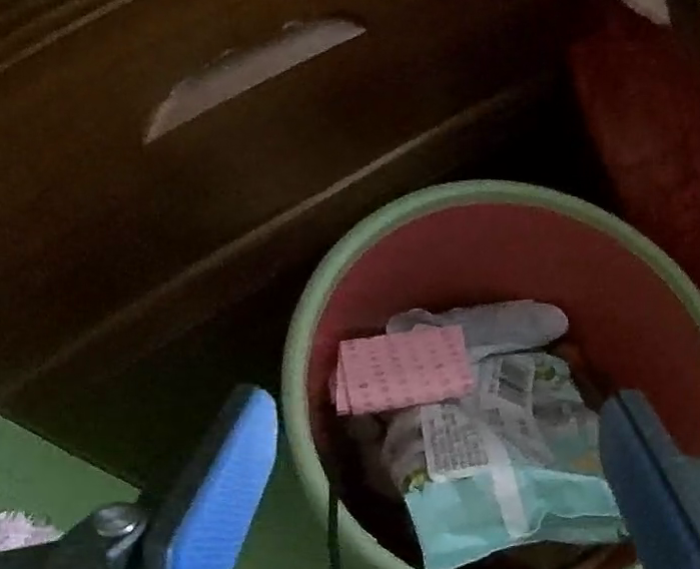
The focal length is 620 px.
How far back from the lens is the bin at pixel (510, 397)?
approx. 34.0 cm
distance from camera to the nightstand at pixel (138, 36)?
approx. 18.3 cm
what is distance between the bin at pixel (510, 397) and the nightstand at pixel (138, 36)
approx. 26.9 cm
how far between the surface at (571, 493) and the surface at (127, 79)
approx. 25.8 cm
